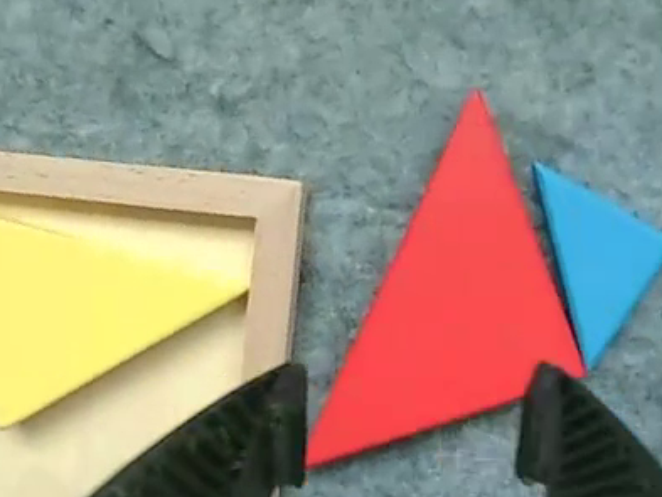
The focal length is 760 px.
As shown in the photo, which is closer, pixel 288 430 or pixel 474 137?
pixel 288 430

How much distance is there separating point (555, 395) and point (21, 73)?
5.77 inches

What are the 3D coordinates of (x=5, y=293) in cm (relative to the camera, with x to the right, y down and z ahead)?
(-7.6, 1.1, 18.0)

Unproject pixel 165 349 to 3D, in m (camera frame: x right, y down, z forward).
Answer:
(-0.039, 0.024, 0.182)

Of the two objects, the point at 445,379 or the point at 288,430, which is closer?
the point at 288,430

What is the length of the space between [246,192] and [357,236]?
0.028 m

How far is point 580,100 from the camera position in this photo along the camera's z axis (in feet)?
0.553

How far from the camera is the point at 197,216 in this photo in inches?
6.95

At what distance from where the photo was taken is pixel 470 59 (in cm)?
17.2

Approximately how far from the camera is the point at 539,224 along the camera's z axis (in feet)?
0.560

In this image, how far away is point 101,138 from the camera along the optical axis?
0.186 meters

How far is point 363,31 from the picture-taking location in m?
0.175

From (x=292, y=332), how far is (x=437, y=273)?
1.46 inches

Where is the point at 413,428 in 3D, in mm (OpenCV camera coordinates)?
(18, 40, 169)

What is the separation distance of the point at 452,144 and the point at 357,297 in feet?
0.138

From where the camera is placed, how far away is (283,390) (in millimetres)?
119

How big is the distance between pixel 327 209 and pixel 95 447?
81 millimetres

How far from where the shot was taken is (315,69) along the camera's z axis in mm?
177

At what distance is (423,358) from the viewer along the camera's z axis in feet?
0.550

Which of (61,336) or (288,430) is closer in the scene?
(288,430)
